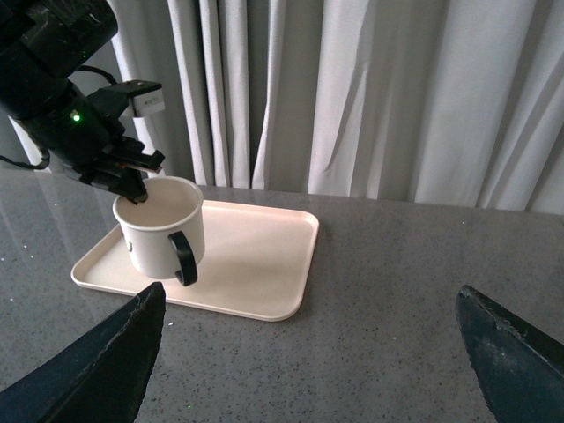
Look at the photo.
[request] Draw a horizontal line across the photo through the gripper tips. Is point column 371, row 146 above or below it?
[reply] Above
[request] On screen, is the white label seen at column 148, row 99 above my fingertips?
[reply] Yes
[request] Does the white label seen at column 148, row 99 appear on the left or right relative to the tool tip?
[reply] Left
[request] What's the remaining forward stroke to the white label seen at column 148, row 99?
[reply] Approx. 0.289 meters
